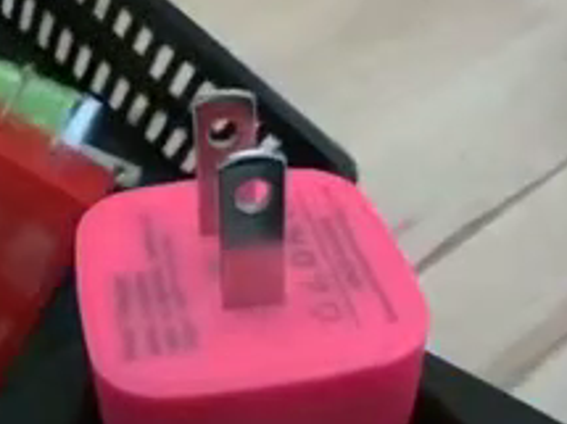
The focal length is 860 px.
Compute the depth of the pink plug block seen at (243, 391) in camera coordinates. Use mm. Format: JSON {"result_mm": 74}
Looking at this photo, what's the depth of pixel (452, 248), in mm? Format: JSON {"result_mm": 271}
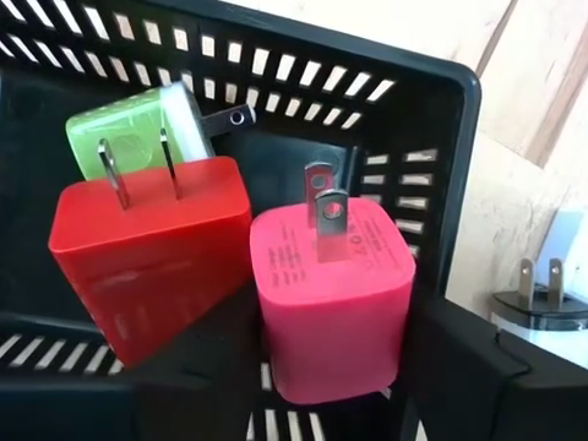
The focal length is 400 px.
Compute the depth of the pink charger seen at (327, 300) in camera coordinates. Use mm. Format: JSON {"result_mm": 75}
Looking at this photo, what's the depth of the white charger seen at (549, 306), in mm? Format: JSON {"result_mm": 143}
